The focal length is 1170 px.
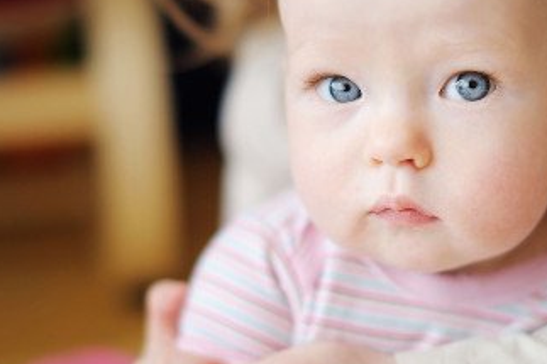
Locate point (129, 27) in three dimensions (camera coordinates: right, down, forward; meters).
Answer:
(-0.17, -0.18, 1.38)

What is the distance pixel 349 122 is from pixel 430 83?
44 mm

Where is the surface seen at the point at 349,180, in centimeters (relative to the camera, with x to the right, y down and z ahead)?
(4, 0, 57)

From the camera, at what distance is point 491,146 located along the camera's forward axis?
550 mm

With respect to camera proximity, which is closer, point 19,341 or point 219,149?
point 19,341

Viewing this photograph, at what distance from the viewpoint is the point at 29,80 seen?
140 cm

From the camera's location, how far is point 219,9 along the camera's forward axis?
3.36 feet

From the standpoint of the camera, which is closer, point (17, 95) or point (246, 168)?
point (246, 168)

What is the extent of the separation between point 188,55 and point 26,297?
1.51 feet

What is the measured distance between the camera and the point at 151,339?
693 mm

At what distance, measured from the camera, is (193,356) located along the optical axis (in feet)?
2.07

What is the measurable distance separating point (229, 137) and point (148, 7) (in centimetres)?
50

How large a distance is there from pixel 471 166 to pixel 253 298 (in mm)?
151

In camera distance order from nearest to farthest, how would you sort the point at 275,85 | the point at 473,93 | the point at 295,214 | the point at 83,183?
the point at 473,93, the point at 295,214, the point at 275,85, the point at 83,183

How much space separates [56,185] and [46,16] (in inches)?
18.5

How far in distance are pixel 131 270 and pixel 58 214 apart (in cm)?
34

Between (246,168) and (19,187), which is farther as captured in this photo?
(19,187)

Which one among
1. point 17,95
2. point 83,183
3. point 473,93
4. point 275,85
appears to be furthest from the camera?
point 83,183

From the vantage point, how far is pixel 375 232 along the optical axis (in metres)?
0.58

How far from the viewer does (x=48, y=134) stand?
4.65ft

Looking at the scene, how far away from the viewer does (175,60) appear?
178 centimetres

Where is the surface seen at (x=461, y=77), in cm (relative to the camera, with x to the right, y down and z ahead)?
(9, -5, 55)

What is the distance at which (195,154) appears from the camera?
189cm
